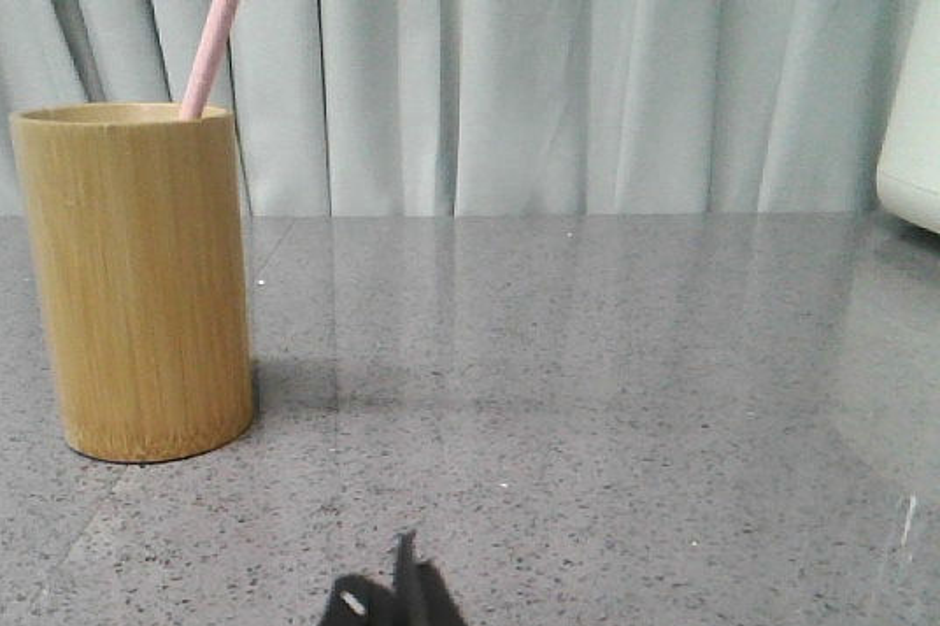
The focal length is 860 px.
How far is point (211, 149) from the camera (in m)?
0.316
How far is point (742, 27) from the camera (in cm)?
66.3
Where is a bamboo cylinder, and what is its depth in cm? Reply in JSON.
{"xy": [144, 276], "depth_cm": 31.5}
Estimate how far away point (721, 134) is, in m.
0.702
